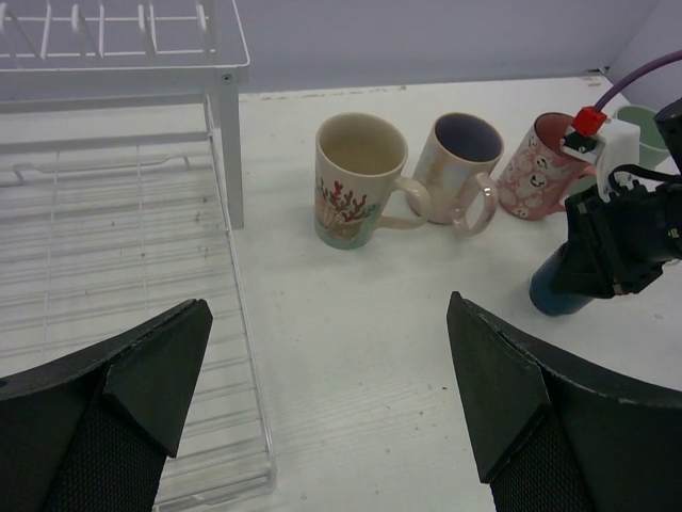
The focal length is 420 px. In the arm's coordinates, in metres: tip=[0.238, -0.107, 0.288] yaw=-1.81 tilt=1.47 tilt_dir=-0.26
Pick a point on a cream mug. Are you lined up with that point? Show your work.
Cream mug: at (360, 149)
Spot straight below the gripper: (296, 465)
Error right in the image ≈ 0.047 m
Error up in the image ≈ 0.292 m
Image right, in the arm's axes = (cos(yaw), sin(yaw)) = (cos(-1.81), sin(-1.81)) = (-0.237, -0.972)
Image up, in the arm's axes = (-sin(yaw), cos(yaw)) = (0.972, -0.237)
Move = error right × image right + error up × image up = 0.047 × (-0.237, -0.972) + 0.292 × (0.972, -0.237) = (0.273, -0.115) m
New position = tip + move = (0.238, -0.107) + (0.273, -0.115) = (0.511, -0.222) m
Distance to move = √(0.273² + (-0.115)²) = 0.296 m
Lined up (within 0.02 m)? 0.296 ≥ 0.02, so no
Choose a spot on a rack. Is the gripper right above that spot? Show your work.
Rack: at (122, 207)
Spot straight below the gripper: (296, 465)
Error right in the image ≈ -0.224 m
Error up in the image ≈ 0.272 m
Image right, in the arm's axes = (cos(yaw), sin(yaw)) = (cos(-1.81), sin(-1.81)) = (-0.237, -0.972)
Image up, in the arm's axes = (-sin(yaw), cos(yaw)) = (0.972, -0.237)
Move = error right × image right + error up × image up = -0.224 × (-0.237, -0.972) + 0.272 × (0.972, -0.237) = (0.317, 0.153) m
New position = tip + move = (0.238, -0.107) + (0.317, 0.153) = (0.555, 0.046) m
Distance to move = √(0.317² + 0.153²) = 0.352 m
Lined up (within 0.02 m)? 0.352 ≥ 0.02, so no
